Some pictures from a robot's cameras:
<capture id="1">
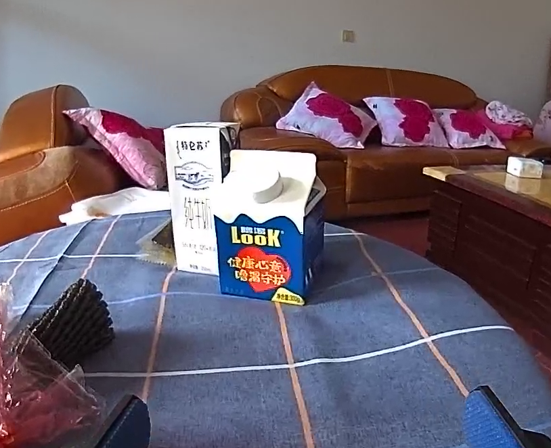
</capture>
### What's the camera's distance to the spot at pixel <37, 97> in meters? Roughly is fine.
1.45

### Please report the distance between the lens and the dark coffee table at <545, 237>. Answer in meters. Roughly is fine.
1.07

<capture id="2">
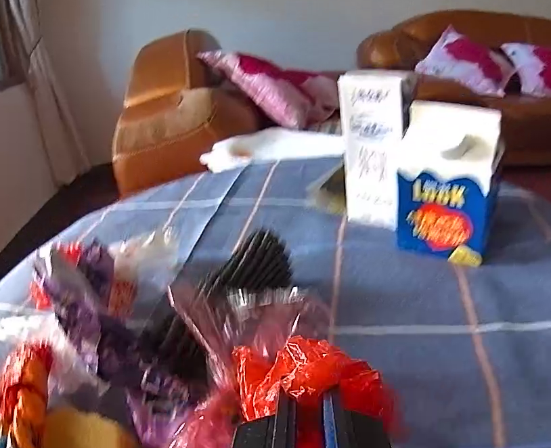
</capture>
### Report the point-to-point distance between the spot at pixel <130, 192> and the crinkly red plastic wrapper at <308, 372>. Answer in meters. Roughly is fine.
1.22

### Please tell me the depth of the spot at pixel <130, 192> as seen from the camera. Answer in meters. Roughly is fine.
1.24

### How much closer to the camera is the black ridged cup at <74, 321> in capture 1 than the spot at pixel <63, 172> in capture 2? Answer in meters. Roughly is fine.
2.17

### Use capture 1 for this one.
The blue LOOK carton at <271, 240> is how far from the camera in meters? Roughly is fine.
0.31

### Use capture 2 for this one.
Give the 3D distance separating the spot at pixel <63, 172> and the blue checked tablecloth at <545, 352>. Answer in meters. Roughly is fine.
2.70

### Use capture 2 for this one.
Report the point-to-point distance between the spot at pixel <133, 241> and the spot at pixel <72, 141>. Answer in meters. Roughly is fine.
2.48

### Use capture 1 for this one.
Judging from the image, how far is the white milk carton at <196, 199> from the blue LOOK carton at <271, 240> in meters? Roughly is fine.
0.08

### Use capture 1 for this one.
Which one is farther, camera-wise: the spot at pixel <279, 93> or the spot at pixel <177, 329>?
spot at pixel <279, 93>

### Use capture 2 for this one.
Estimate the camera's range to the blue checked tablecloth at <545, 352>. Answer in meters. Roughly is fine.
0.19

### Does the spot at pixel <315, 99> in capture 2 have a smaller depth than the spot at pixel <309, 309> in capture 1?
nope

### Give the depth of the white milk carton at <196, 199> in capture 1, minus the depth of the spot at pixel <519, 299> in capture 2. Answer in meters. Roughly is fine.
0.11

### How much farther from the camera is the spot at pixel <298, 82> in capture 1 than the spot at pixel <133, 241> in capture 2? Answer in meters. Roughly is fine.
2.21

